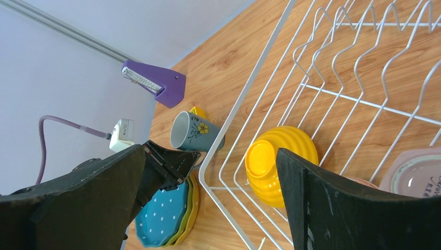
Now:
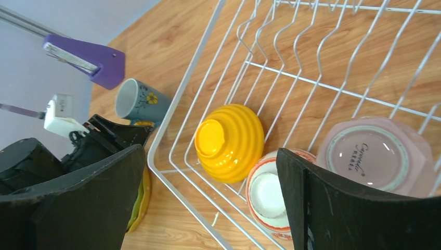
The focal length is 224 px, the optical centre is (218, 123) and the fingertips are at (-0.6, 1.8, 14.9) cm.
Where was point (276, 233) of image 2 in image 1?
out of view
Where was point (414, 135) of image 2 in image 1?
out of view
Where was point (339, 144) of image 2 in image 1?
[408, 174]
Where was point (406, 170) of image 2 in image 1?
out of view
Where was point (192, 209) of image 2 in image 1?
[239, 230]
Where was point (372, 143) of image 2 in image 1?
out of view
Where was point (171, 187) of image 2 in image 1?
[220, 205]
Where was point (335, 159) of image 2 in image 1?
[403, 190]
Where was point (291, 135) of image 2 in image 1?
[350, 163]
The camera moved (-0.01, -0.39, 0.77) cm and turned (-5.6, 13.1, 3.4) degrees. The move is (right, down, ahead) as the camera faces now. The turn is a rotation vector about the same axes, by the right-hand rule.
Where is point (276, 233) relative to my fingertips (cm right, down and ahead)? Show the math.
Same point in image 1: out of view, so can't triangulate
Estimated depth: about 25.1 cm
Right of the camera = (x - centre x) * depth / focal length = (276 - 218) * 25.1 / 224 = 6.5 cm
Down from the camera = (y - centre y) * depth / focal length = (233 - 123) * 25.1 / 224 = 12.3 cm
From the fingertips = (right, down, depth) - fingertips = (6.5, 12.3, 25.1) - (-0.6, 1.8, 14.9) = (7.1, 10.5, 10.2) cm
Would closing now pinch that exact spot? no
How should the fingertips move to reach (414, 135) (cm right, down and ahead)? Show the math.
Same point in image 1: out of view, so can't triangulate
Estimated depth: about 14.8 cm
Right of the camera: about 13.2 cm
Down from the camera: about 0.8 cm
From the fingertips = (right, down, depth) - fingertips = (13.2, 0.8, 14.8) - (-0.6, 1.8, 14.9) = (13.8, -1.0, -0.1) cm
Would closing now pinch that exact spot? no
